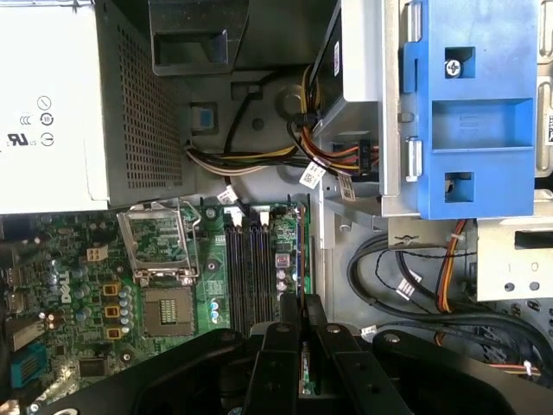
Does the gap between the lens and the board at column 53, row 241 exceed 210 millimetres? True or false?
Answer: True
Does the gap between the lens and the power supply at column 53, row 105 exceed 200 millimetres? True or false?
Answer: False
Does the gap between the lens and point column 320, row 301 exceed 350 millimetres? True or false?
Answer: False
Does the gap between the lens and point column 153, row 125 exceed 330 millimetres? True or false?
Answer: False
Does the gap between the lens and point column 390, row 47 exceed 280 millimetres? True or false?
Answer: False
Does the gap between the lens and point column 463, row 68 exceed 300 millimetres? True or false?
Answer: False
